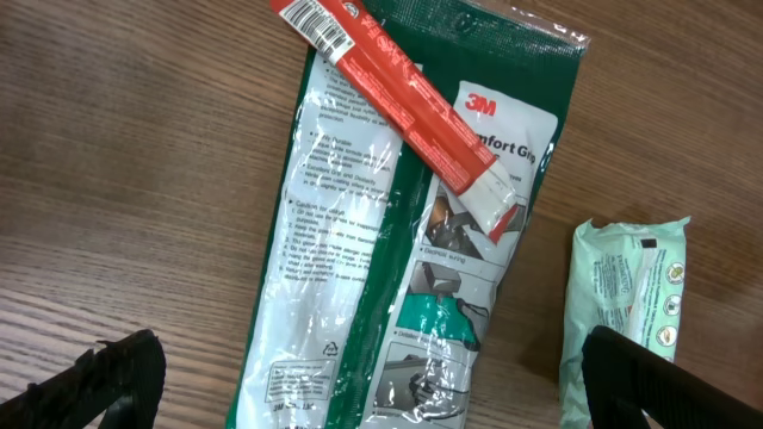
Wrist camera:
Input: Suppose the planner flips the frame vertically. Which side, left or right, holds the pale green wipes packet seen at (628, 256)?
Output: right
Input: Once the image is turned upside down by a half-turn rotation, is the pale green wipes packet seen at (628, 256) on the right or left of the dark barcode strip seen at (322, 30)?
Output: left
